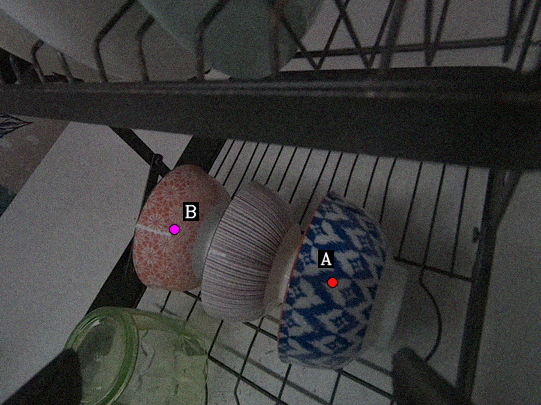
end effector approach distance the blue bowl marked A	70 mm
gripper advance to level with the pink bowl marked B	147 mm
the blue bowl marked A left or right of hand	right
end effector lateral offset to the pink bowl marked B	47 mm to the left
